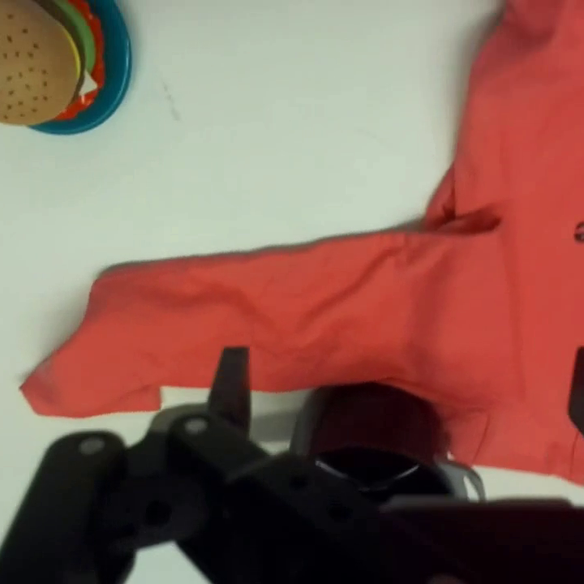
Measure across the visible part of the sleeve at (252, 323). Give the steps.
Real span ≈ 28.6 cm
Edge pixels: (77, 330), (505, 313)
Span in the image = sqrt((505 - 77)^2 + (330 - 313)^2) = 428 px
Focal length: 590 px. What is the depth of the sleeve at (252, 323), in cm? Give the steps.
Depth = focal length * real span / span in the image = 590 * 28.6 / 428 = 39.4 cm
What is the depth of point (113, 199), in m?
0.386
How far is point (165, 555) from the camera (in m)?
0.527
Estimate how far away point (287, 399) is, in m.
0.442
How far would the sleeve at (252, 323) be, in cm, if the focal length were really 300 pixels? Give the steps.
Depth = focal length * real span / span in the image = 300 * 28.6 / 428 = 20.0 cm
